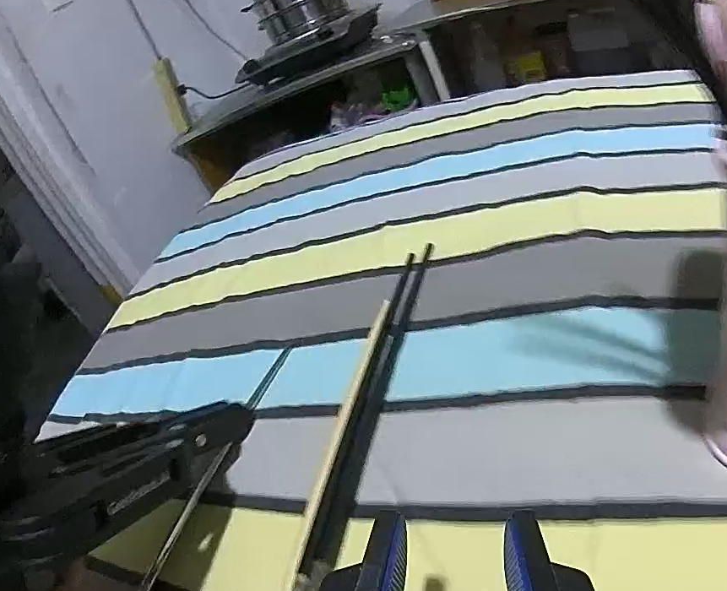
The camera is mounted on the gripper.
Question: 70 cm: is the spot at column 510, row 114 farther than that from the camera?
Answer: No.

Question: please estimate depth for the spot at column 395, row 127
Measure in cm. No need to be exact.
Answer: Around 54 cm.

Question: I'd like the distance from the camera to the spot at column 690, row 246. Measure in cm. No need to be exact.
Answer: Around 22 cm.

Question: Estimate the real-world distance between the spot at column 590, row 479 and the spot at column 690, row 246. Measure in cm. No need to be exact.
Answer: Around 14 cm.

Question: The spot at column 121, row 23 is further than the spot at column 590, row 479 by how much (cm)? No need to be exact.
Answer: Around 105 cm.

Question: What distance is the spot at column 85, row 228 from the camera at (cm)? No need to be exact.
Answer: Around 124 cm.

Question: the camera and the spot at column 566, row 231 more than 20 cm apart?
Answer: Yes.

